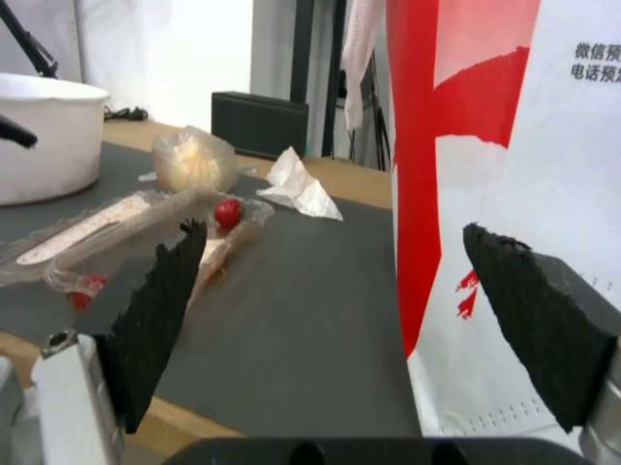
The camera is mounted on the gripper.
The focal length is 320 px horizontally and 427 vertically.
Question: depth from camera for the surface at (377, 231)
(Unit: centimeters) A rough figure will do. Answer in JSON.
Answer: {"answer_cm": 44}

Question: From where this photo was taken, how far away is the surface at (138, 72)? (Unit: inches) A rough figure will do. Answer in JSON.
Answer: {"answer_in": 36}

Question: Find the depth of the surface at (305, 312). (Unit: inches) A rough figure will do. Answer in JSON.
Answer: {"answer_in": 11}

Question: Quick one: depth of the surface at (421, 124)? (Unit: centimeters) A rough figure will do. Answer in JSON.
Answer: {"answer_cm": 18}

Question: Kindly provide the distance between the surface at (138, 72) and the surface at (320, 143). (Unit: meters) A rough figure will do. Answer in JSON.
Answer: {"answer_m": 0.80}

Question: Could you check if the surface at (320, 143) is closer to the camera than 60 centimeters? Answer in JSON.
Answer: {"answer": false}

